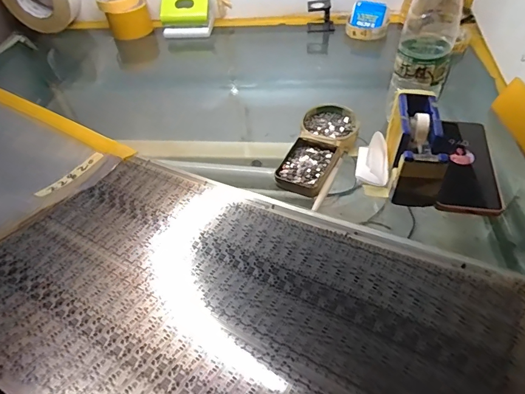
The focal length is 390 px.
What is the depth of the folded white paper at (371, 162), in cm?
50.0
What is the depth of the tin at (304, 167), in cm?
50.8
